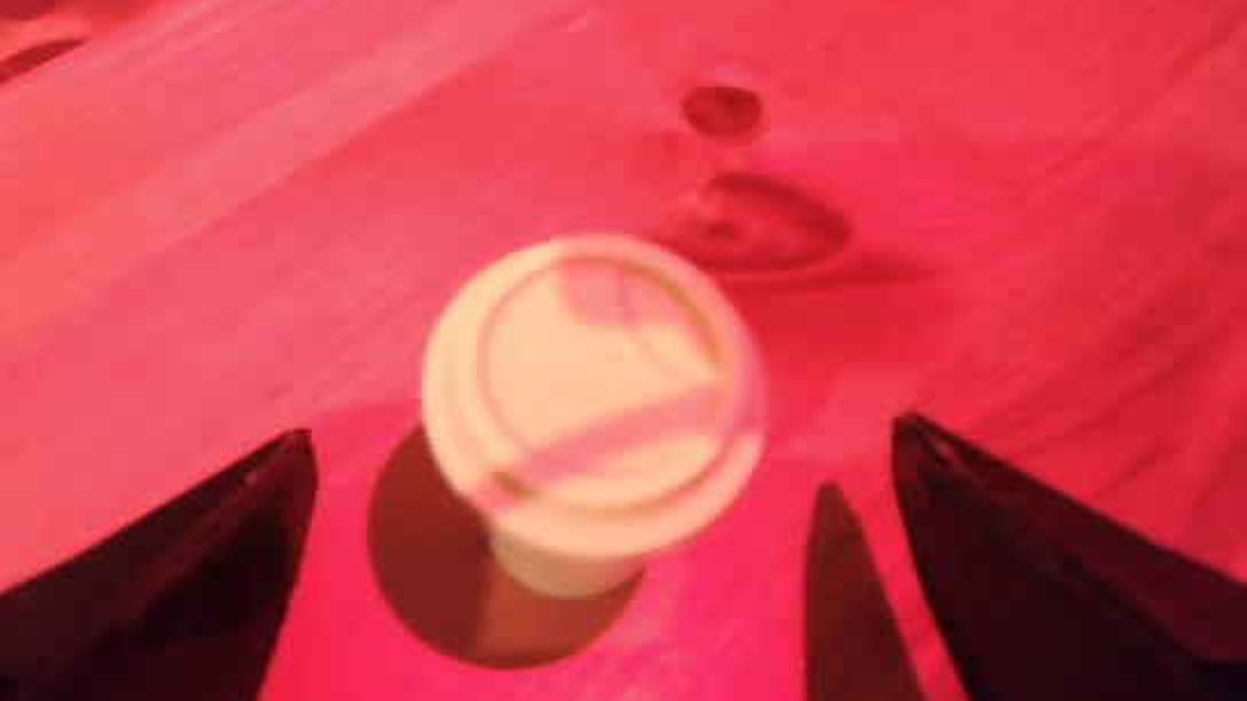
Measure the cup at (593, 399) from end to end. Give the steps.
Physical span ≈ 3.4 cm
Edge pixels: (504, 260), (684, 542)
Span in the image = √((684 − 504)² + (542 − 260)²) = 335 px
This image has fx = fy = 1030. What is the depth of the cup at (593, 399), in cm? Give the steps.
Distance = focal length × physical span ÷ span in the image = 1030 × 3.4 ÷ 335 = 10.5 cm
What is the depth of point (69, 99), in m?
0.179
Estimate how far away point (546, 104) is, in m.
0.186
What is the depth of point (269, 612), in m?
0.113
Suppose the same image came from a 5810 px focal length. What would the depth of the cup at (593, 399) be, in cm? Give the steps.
Distance = focal length × physical span ÷ span in the image = 5810 × 3.4 ÷ 335 = 59.0 cm
